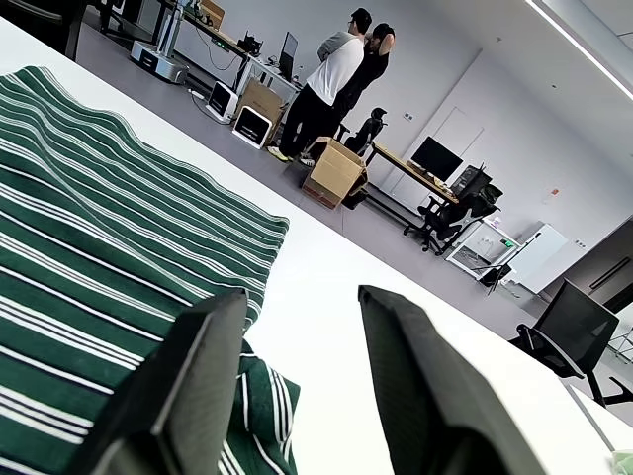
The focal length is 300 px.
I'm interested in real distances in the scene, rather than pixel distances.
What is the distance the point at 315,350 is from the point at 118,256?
6.69 inches

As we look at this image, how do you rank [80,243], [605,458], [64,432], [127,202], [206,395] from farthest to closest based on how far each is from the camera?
[605,458], [127,202], [80,243], [64,432], [206,395]

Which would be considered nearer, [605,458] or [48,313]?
[48,313]

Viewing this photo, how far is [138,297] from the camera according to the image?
19.6 centimetres

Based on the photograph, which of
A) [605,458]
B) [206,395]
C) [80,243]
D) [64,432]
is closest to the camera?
[206,395]

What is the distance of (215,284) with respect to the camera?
262mm

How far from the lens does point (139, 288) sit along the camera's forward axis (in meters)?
0.20

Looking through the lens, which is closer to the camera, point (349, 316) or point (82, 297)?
point (82, 297)

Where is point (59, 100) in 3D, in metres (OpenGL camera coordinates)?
(-0.274, 0.170, -0.320)

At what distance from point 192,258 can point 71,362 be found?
5.11 inches

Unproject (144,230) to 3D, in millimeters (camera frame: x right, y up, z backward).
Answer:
(-150, 25, -265)

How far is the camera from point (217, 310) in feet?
0.25

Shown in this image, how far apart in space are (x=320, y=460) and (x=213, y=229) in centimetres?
23.4

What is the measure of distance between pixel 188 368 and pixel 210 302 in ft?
0.08

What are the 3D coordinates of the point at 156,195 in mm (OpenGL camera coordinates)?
(-163, 65, -310)

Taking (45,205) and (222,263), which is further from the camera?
(222,263)

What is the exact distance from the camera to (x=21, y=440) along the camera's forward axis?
12.1cm

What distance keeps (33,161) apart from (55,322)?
142 mm

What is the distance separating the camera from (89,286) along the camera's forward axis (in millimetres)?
183

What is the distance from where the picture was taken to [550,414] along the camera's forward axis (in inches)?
17.59

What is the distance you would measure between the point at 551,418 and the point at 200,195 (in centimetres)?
57.9

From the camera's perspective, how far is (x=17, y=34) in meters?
0.41

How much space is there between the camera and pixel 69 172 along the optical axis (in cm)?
26.1
